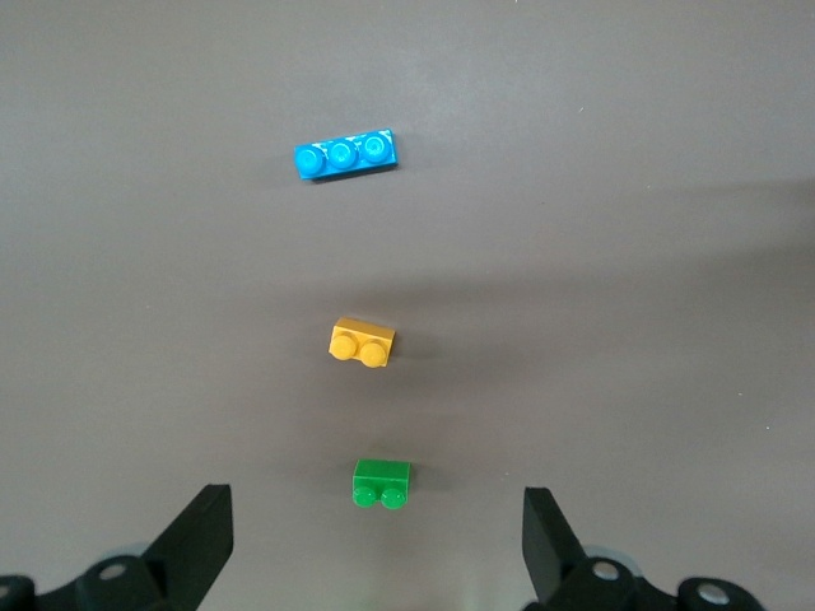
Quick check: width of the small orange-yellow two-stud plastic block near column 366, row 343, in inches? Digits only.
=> 1.7
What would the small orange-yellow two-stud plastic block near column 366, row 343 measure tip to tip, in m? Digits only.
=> 0.062
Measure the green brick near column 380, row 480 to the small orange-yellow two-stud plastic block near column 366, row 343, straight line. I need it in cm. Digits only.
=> 16.7
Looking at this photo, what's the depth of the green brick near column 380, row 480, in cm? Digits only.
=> 55.9
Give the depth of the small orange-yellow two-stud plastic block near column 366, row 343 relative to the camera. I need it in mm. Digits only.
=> 508
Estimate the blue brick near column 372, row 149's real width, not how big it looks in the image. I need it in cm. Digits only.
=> 3.2
